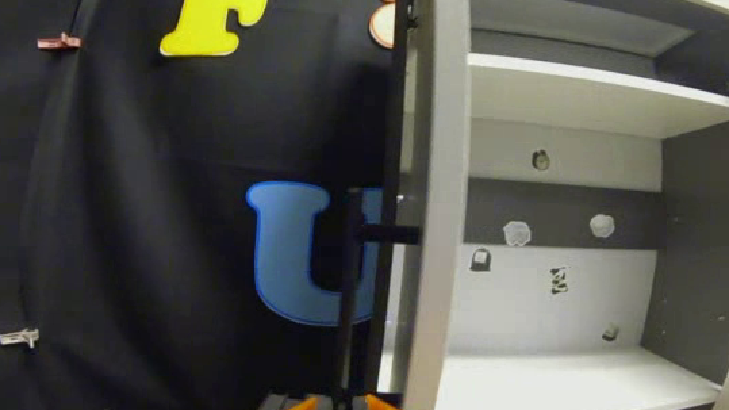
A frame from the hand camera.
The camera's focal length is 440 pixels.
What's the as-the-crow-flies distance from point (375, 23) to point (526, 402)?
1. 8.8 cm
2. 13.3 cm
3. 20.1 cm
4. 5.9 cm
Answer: 3.
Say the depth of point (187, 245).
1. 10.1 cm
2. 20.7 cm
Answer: 2.
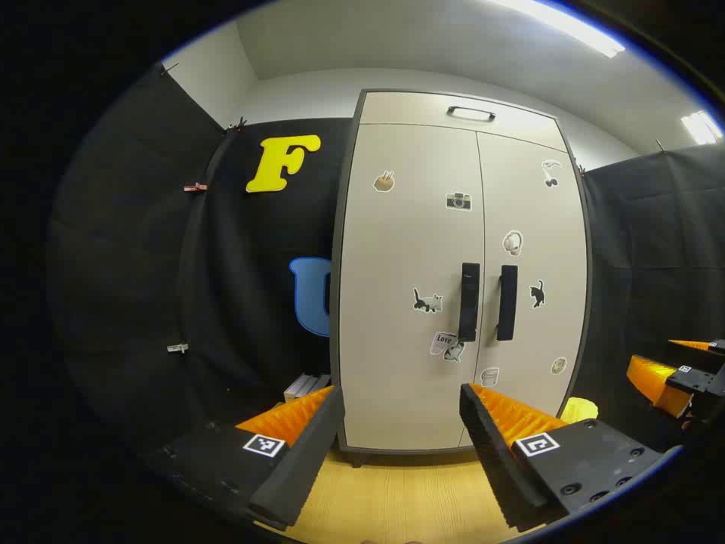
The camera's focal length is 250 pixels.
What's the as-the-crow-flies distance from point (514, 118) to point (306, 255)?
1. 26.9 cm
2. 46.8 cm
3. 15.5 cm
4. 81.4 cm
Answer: 4.
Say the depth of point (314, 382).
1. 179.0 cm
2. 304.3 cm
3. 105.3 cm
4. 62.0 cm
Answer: 4.
